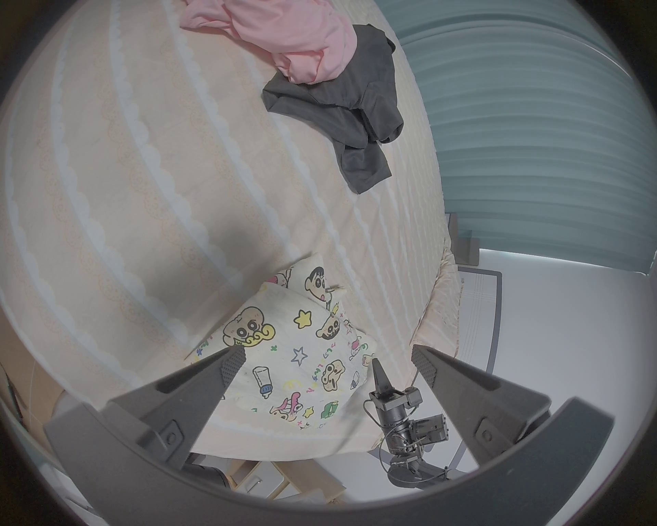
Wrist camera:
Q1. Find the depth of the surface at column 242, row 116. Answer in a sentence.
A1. I'd estimate 153 mm.

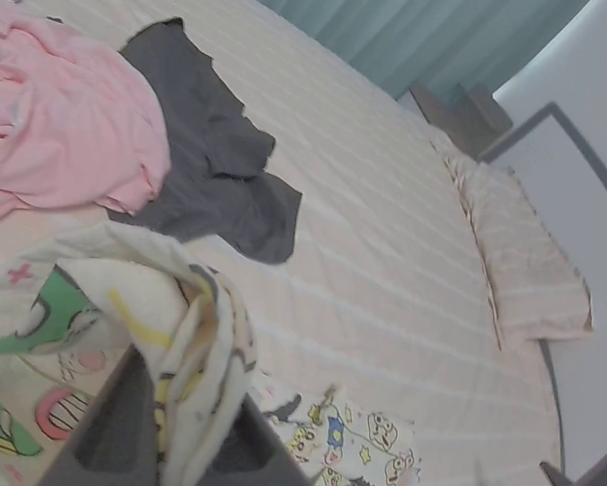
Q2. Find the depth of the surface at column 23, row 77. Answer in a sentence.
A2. I'd estimate 233 mm.

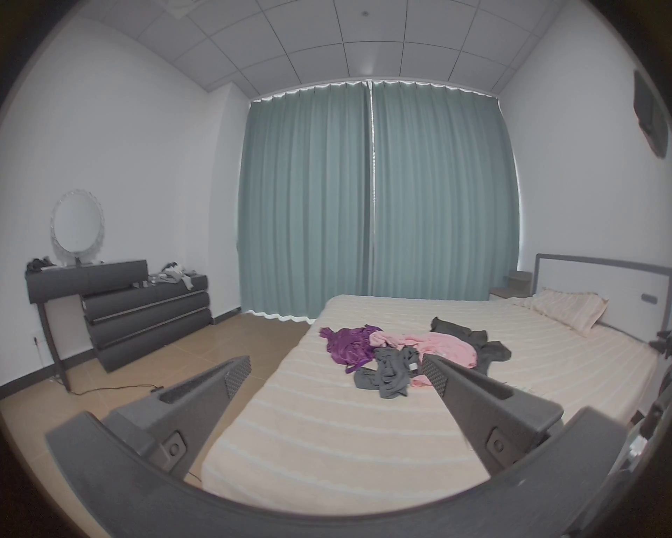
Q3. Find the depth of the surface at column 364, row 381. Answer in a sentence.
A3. I'd estimate 489 mm.

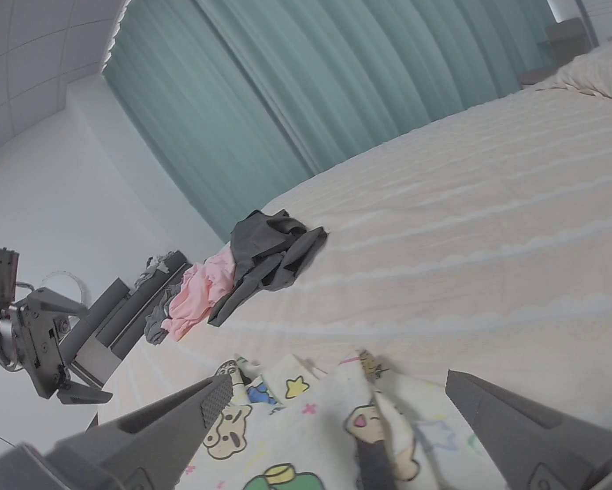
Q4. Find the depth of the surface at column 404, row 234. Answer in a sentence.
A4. I'd estimate 287 mm.

